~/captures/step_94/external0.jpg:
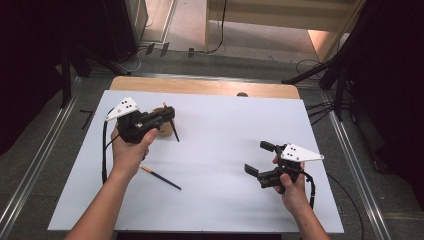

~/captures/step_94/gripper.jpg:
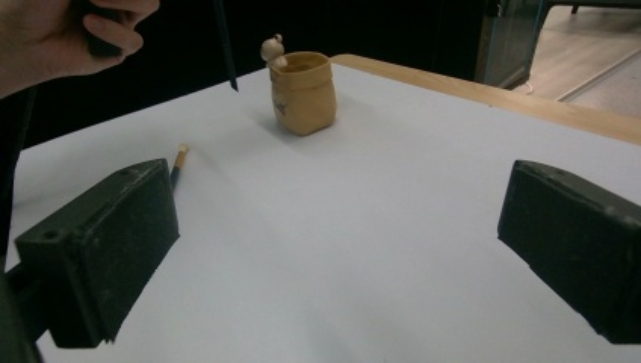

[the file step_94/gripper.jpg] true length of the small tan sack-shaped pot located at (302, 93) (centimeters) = 10.5
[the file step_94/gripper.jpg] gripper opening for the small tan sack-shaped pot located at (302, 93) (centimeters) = 7.1
